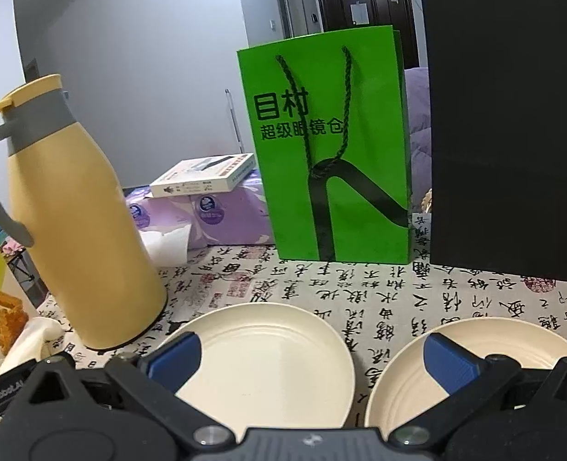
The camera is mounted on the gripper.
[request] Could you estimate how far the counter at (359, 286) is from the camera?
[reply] 37.5 centimeters.
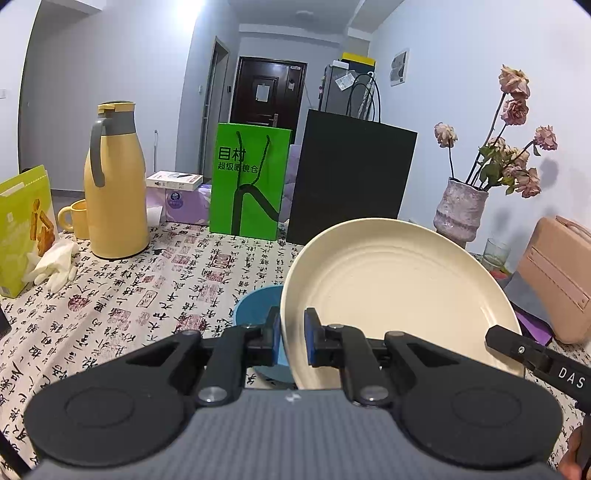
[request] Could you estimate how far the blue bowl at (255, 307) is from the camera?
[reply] 37.1 centimeters.
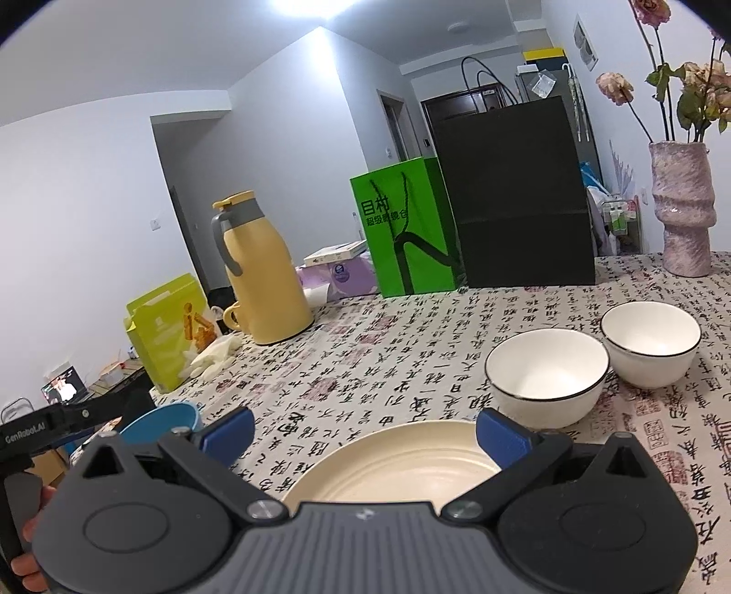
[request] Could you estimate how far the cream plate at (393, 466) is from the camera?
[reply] 27.1 centimeters.
